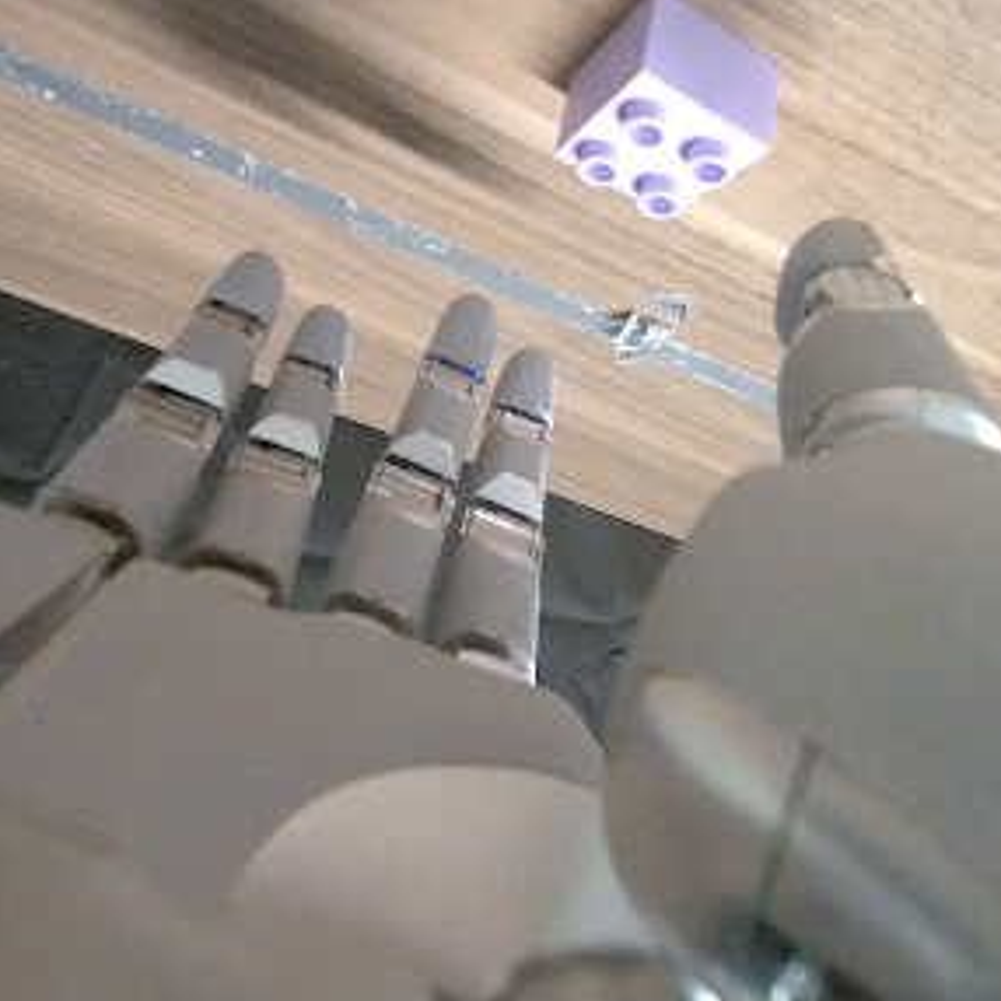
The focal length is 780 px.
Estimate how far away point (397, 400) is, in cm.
44.4
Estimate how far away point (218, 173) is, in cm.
25.6
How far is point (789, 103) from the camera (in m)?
0.165
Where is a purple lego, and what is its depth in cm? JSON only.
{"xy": [670, 99], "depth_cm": 14.5}
